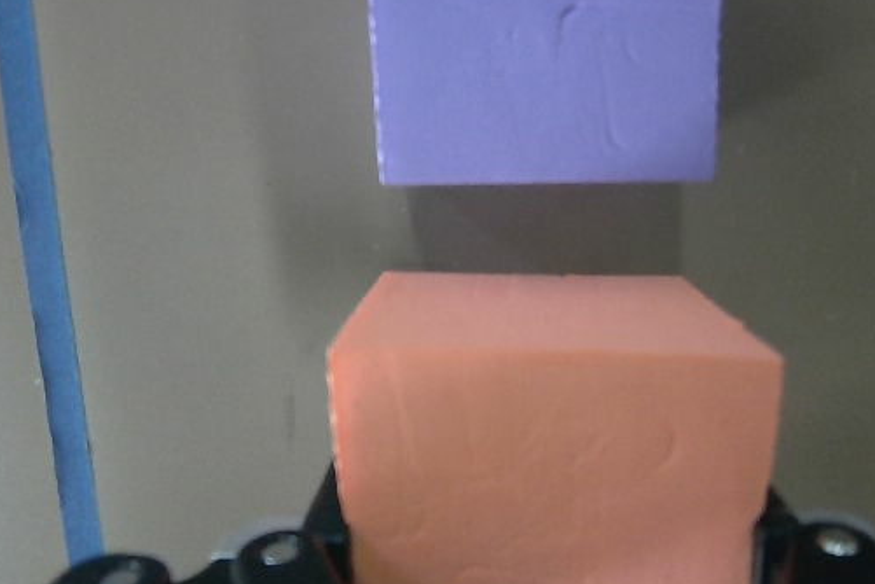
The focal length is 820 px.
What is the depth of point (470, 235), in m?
0.208
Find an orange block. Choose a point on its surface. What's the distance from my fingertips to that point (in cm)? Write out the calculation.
Where the fingertips would meet: pixel (535, 465), depth ~ 15.9 cm
Orange block: pixel (554, 443), depth ~ 11.2 cm
Ahead = object depth - fingertip depth = 11.2 - 15.9 = -4.7 cm
Right of the fingertips ~ -0.1 cm
Down from the fingertips ~ -1.4 cm
Total distance = sqrt(ahead**2 + right**2 + down**2) = sqrt((-4.7)**2 + (-0.1)**2 + (-1.4)**2) = 4.9 cm
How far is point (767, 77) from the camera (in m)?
0.203
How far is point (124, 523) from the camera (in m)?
0.220
